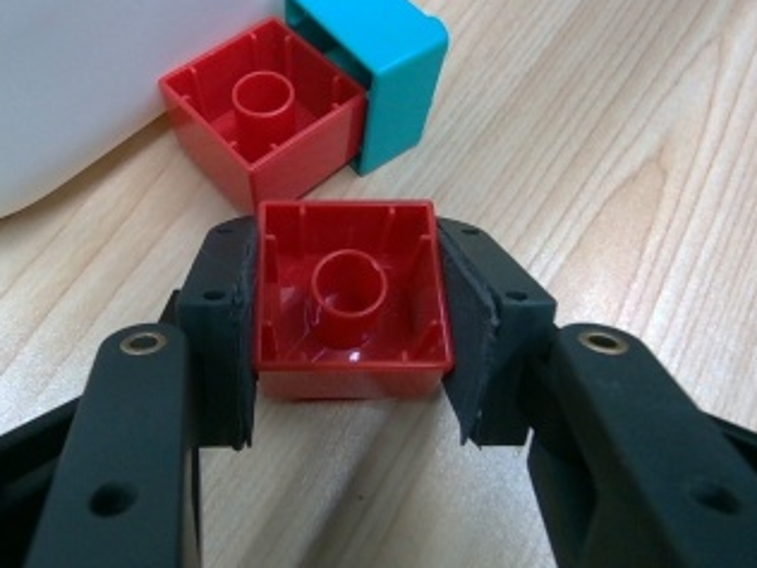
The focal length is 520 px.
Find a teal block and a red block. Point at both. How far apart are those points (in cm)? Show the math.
Teal block: at (370, 29), depth ≈ 10.5 cm
Red block: at (267, 106), depth ≈ 11.7 cm
Difference in the image plane ≈ 2.5 cm
Depth difference = 11.7 - 10.5 = 1.2 cm
Distance = √(difference in the image plane² + depth difference²) = √(2.5² + 1.2²) = 2.8 cm
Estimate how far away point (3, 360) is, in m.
0.106
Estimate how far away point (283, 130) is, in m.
0.112
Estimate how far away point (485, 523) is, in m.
0.093
